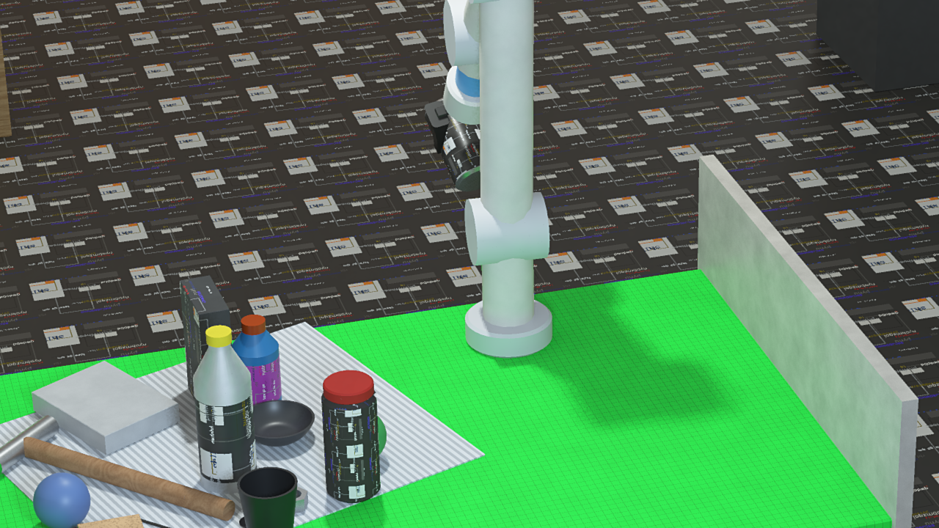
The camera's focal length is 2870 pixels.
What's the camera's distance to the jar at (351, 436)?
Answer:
3.34 m.
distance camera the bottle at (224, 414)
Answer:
3.37 m.
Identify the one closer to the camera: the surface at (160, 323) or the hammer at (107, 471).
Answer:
The hammer at (107, 471).
